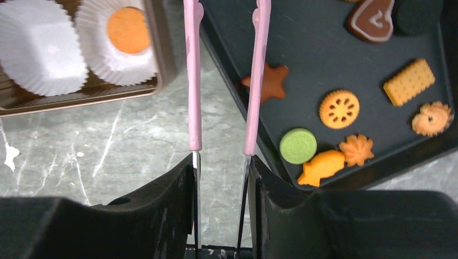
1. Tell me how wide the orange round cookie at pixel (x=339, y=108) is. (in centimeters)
About 4.5 cm.
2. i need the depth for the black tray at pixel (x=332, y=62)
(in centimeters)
Roughly 25.5 cm from the viewpoint.
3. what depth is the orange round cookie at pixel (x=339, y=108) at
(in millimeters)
Roughly 264 mm from the viewpoint.
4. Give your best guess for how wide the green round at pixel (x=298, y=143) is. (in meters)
My estimate is 0.045 m.
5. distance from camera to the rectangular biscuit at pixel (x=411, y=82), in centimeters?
Roughly 25.6 cm from the viewpoint.
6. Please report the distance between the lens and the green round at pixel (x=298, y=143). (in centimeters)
It's about 27.9 cm away.
